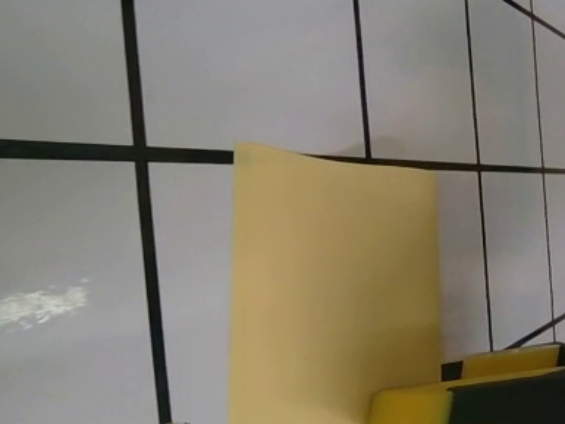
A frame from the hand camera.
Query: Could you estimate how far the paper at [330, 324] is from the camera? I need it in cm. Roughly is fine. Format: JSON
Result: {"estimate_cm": 20}
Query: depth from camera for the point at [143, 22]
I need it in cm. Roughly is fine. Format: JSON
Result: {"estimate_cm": 15}
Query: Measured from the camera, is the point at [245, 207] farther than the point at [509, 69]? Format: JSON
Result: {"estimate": false}
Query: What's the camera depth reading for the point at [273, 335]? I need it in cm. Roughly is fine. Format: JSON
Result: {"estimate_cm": 18}
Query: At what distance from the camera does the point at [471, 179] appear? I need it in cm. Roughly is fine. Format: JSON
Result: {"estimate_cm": 29}
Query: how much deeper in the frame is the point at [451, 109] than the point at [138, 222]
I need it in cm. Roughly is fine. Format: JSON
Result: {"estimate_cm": 13}
